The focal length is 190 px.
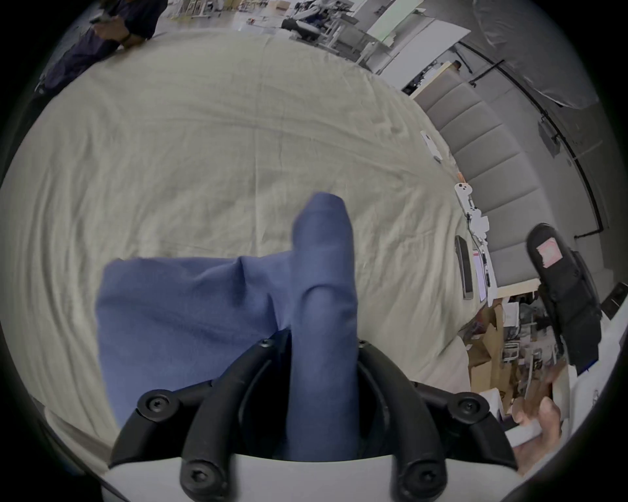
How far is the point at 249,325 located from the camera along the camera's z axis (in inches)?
4.85

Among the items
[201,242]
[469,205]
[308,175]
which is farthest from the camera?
[469,205]

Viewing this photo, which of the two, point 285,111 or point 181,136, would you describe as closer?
point 181,136

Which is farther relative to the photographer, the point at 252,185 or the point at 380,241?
the point at 380,241

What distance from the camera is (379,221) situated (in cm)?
24.8

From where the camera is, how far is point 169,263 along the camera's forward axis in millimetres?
114

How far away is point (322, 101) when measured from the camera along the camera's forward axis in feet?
0.90

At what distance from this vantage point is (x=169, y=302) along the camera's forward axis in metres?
0.10

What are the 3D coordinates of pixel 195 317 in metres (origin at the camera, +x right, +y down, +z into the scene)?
(-0.084, 0.046, 0.110)

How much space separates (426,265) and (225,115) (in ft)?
1.23

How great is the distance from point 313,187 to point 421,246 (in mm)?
213

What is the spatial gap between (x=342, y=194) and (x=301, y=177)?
2.27 inches

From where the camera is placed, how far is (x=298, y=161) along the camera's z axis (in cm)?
20.6

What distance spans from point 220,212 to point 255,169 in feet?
0.20

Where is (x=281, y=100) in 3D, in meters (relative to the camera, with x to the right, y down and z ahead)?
(-0.052, -0.237, 0.225)

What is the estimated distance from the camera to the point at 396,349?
8.35 inches

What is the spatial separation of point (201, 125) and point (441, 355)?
500 millimetres

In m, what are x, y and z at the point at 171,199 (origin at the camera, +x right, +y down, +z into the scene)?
(-0.126, -0.046, 0.129)

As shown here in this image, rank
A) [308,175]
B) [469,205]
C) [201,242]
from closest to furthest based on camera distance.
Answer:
[201,242], [308,175], [469,205]

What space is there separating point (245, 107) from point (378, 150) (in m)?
0.25

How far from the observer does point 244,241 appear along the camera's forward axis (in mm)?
155

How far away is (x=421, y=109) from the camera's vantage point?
0.72 metres

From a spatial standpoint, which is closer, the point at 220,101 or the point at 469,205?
the point at 220,101
